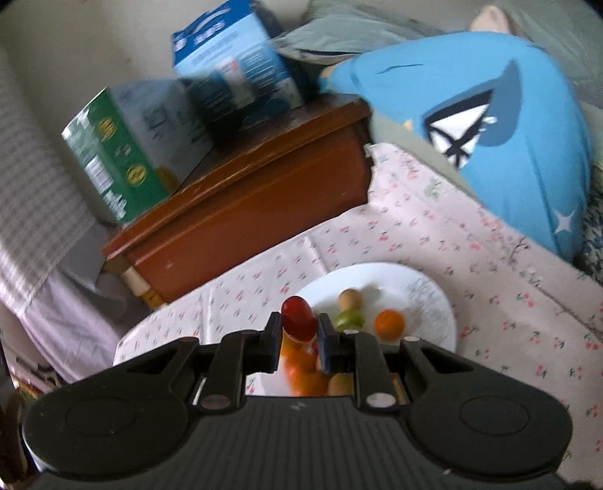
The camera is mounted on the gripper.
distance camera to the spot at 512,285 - 7.7 inches.
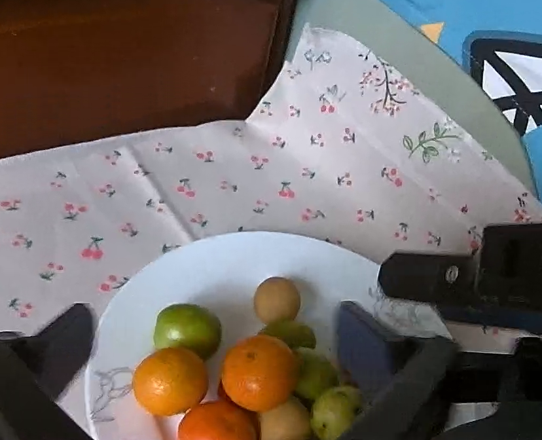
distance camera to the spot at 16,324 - 9.1 inches.
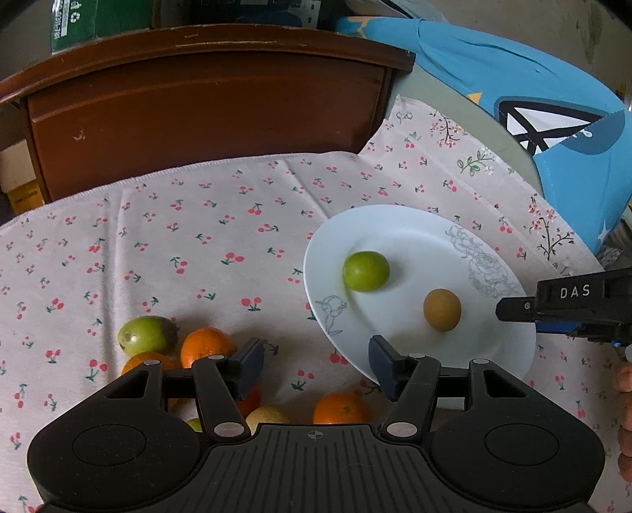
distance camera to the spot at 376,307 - 8.0 inches.
